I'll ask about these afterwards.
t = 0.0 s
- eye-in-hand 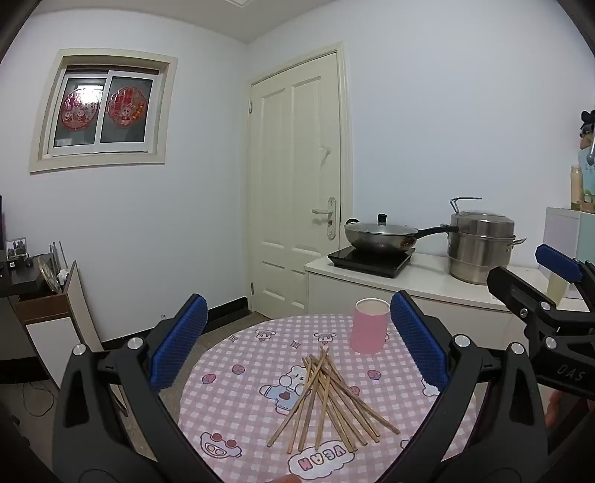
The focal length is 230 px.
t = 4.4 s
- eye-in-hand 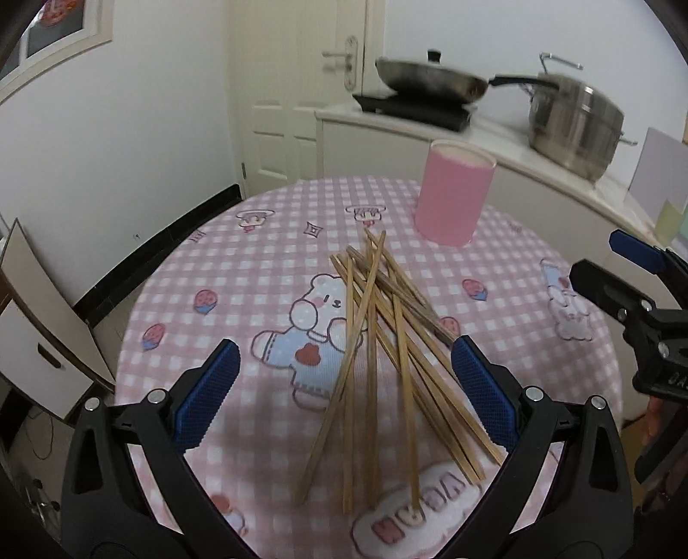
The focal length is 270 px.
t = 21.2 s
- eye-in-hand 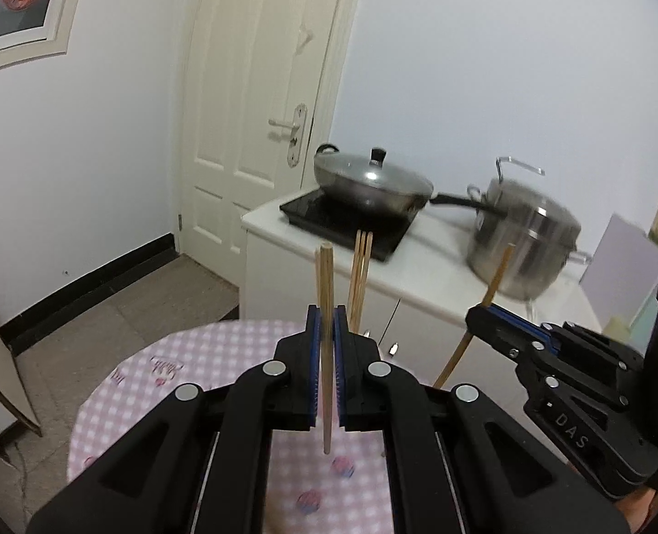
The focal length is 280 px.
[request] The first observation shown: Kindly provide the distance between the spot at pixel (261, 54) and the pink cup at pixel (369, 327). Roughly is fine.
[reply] 215 centimeters
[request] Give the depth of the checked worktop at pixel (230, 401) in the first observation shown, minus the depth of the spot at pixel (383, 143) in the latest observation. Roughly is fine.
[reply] -57 centimeters
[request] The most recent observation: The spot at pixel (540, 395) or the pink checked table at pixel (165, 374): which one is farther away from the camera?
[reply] The pink checked table at pixel (165, 374)
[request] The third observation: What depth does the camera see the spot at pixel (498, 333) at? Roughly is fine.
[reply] 13 centimeters
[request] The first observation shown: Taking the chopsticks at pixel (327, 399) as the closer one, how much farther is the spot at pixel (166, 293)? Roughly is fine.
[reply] 112 centimeters
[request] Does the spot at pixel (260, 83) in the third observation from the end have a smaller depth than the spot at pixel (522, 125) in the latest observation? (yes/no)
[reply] No
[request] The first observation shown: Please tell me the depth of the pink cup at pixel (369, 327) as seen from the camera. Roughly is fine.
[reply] 44 centimeters
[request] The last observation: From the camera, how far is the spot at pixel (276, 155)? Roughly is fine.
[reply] 109 centimeters
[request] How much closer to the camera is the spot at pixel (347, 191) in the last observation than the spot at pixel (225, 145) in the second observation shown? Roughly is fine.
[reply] 85 centimeters
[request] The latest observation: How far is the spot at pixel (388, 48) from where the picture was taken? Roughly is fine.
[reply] 71 centimeters
